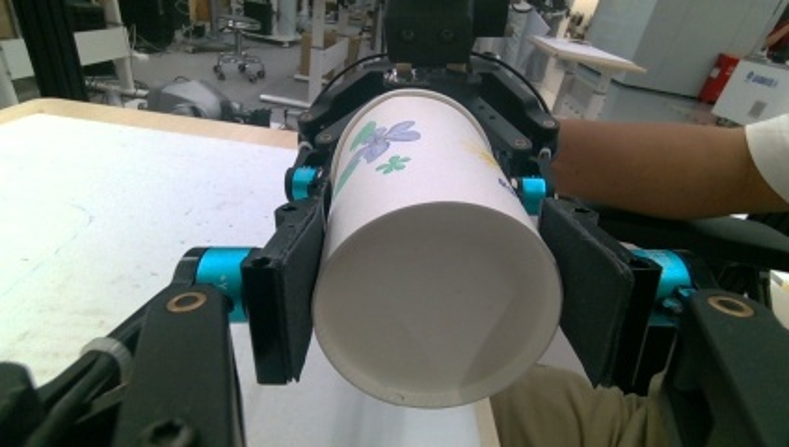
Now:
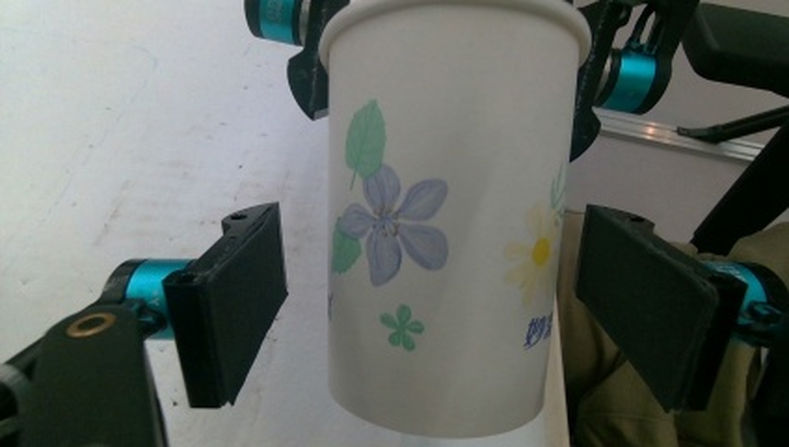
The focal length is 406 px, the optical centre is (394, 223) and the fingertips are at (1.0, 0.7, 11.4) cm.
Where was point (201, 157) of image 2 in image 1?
[124, 305]
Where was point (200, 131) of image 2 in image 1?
[127, 280]
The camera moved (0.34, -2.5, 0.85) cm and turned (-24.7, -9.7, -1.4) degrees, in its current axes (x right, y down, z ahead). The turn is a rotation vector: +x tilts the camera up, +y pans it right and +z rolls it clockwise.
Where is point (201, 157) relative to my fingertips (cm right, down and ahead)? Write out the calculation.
In image 1: (124, 305)
Lens distortion: small
With the camera's turn undone = (124, 305) rotated by (24.7, 9.7, 1.4) degrees = (213, 122)
Shift in y = 122 − 157 = -35 px
Pixels from centre = 122 − 223 = -101 px
Depth = (focal length × move down − pixels from centre × move ahead) ÷ shift = (406 × (-2.5) − (-101) × 0.85) ÷ (-35) = (-1015 − (-85.85)) ÷ (-35) = -929.15 ÷ (-35) = 26.5 cm
Right of the camera = (x − centre x) × depth ÷ focal length = (201 − 394) × 26.5 ÷ 406 = -12.6 cm
Down from the camera = (y − centre y) × depth ÷ focal length = (157 − 223) × 26.5 ÷ 406 = -4.3 cm
Offset = (right, down, depth) − fingertips = (-12.6, -4.3, 26.5) − (1.0, 0.7, 11.4) = (-13.6, -5.0, 15.1) cm
Between the fingers? no
